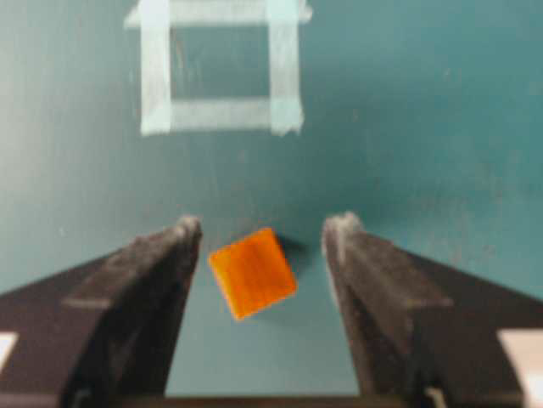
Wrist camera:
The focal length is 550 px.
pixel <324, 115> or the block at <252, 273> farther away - Pixel <324, 115>
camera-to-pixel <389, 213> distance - 8.6 in
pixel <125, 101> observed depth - 8.7 in
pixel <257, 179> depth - 8.6 in
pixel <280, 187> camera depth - 8.6 in
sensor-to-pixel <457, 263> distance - 8.5 in
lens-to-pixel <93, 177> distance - 8.6 in
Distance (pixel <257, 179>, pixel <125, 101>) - 2.4 in
